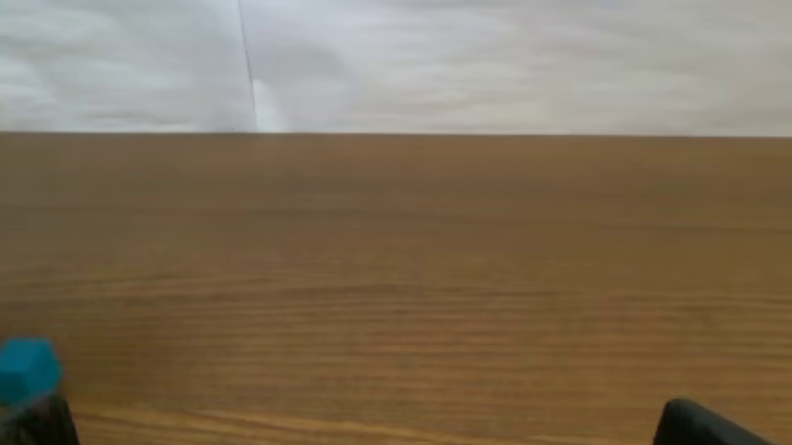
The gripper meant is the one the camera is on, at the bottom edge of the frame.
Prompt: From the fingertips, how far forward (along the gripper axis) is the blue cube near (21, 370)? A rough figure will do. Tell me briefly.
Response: The blue cube near (21, 370): 180 mm.

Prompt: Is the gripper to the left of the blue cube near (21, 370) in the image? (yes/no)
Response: No

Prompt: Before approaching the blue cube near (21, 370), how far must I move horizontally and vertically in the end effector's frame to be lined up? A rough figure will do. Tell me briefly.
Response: Go 190 mm left and 145 mm down.

